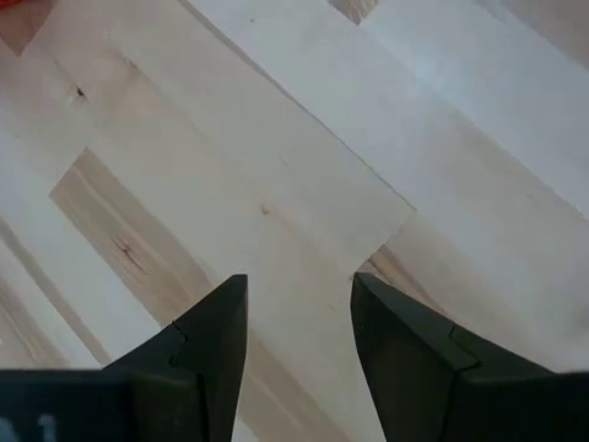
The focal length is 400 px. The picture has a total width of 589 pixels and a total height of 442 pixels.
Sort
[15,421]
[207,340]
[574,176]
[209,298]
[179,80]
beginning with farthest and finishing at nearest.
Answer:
[179,80] > [574,176] > [209,298] > [207,340] > [15,421]

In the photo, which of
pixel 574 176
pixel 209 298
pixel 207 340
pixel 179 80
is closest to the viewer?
pixel 207 340

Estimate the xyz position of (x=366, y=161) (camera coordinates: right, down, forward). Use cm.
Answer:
(3.3, -2.8, 18.8)

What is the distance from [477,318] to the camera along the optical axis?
0.179 meters

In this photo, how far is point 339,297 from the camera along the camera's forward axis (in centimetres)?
19.0

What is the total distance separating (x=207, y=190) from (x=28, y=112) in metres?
0.125

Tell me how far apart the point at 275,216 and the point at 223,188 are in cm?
3.1

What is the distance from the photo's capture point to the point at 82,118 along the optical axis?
8.50 inches

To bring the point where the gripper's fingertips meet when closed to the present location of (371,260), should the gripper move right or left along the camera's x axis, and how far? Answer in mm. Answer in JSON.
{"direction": "right", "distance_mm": 33}

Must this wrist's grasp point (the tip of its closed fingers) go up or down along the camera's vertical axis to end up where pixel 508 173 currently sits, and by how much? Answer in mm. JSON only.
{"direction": "up", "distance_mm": 39}

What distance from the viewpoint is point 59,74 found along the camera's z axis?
0.718 feet

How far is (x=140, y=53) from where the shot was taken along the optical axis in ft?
0.688

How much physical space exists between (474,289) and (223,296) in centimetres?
13.1

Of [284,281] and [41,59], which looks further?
[41,59]

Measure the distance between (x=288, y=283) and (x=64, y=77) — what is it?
0.174 meters

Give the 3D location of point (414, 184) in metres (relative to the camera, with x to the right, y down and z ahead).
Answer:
(0.053, -0.016, 0.184)

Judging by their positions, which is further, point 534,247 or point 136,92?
point 136,92

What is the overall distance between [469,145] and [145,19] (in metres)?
0.178

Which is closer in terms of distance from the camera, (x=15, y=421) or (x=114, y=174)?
(x=15, y=421)

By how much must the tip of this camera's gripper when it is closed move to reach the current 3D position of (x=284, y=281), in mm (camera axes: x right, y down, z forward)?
(-7, 11, 85)

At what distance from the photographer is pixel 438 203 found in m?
0.182

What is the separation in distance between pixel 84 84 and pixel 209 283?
13.4cm

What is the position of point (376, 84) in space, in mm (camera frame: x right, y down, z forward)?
(37, -63, 188)

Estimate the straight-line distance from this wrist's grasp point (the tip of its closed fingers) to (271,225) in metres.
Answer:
0.089

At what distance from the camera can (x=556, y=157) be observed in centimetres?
17.4

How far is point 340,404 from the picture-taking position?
0.189 metres

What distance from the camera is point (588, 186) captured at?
0.172m
